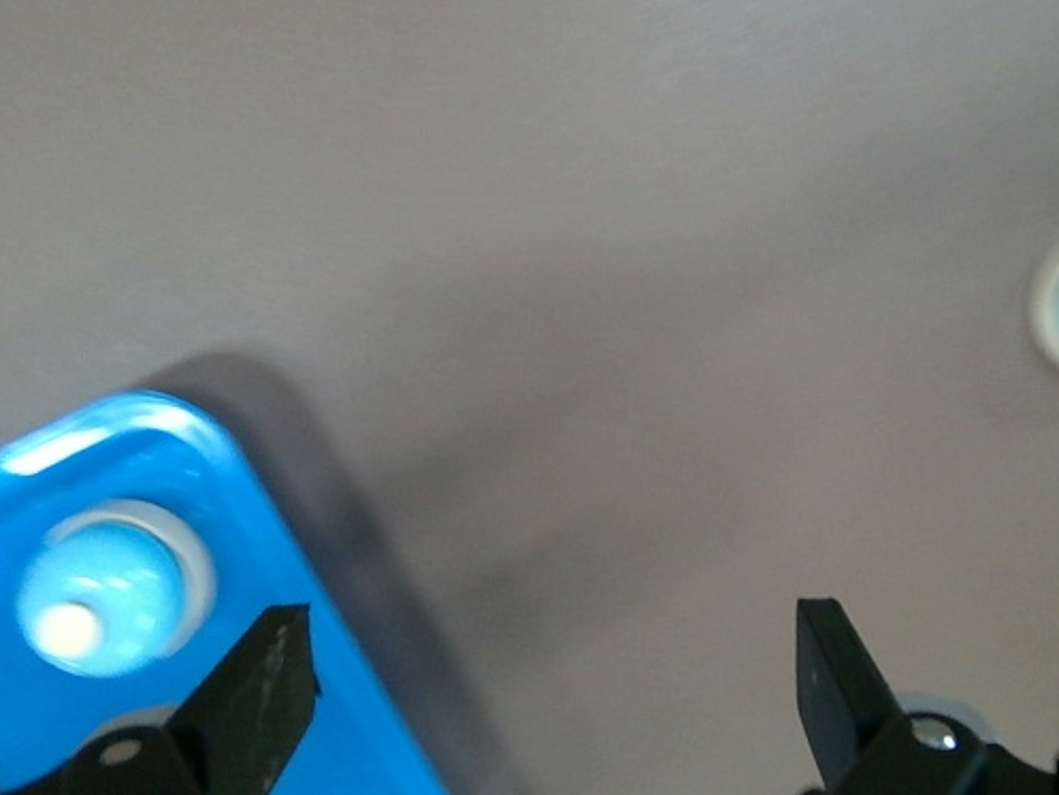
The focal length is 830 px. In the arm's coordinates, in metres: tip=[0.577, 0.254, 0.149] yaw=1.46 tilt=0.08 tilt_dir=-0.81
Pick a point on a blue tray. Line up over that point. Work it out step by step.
Blue tray: pixel (9, 712)
Going straight down, the gripper lands at: (595, 403)
Error right in the image ≈ -0.246 m
Error up in the image ≈ -0.133 m
Image right, in the arm's axes = (cos(yaw), sin(yaw)) = (cos(1.46), sin(1.46)) = (0.111, 0.994)
Image up, in the arm's axes = (-sin(yaw), cos(yaw)) = (-0.994, 0.111)
Move = error right × image right + error up × image up = -0.246 × (0.111, 0.994) + (-0.133) × (-0.994, 0.111) = (0.105, -0.259) m
Target = tip + move = (0.577, 0.254) + (0.105, -0.259) = (0.682, -0.005) m
Length of the move = √(0.105² + (-0.259)²) = 0.279 m
Lined up already (within 0.02 m)? 0.279 ≥ 0.02, so no
